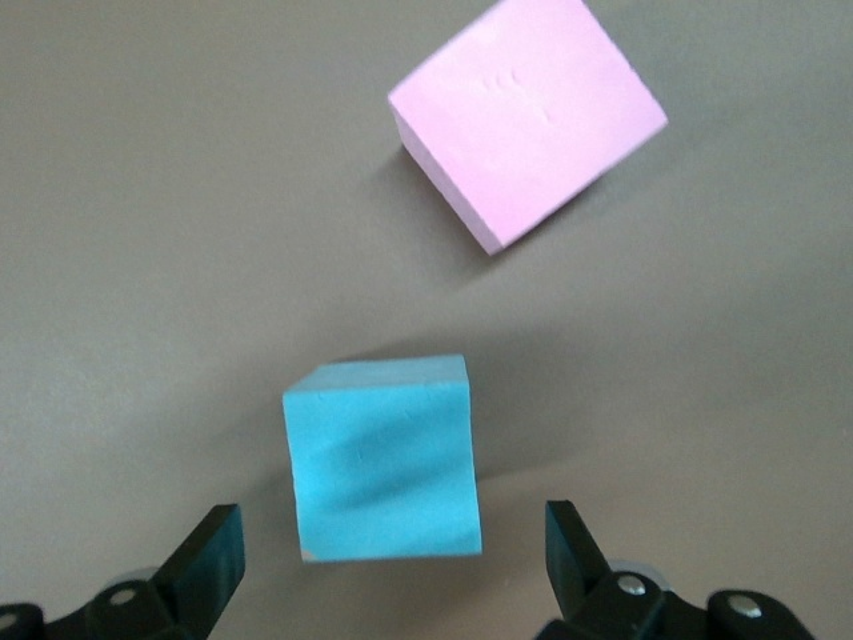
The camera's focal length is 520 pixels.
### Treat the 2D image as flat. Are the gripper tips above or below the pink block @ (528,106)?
The gripper tips appear below the pink block @ (528,106) in the 2D image.

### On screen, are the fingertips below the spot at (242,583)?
No.

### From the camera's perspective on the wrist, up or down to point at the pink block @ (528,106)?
I'd say up.

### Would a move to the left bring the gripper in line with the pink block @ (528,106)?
No.

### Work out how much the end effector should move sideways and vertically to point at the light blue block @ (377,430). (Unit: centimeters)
Jog 0.6 centimetres to the left and 2.4 centimetres up.

